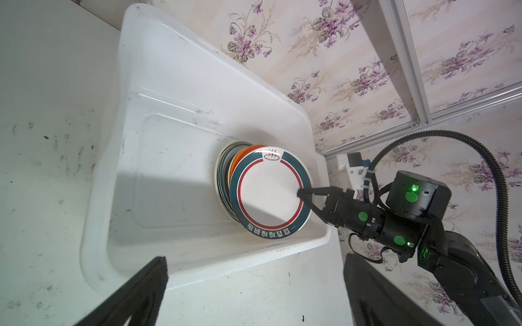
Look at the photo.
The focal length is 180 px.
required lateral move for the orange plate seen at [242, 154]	left
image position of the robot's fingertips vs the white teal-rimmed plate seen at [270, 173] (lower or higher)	lower
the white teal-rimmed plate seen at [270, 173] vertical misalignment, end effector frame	11.9cm down
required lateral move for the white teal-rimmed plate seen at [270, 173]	right
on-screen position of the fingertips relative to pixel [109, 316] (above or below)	above
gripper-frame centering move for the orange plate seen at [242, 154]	3.5cm left, 8.1cm down
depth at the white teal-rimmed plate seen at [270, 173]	40.5cm
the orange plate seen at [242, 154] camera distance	40.1cm
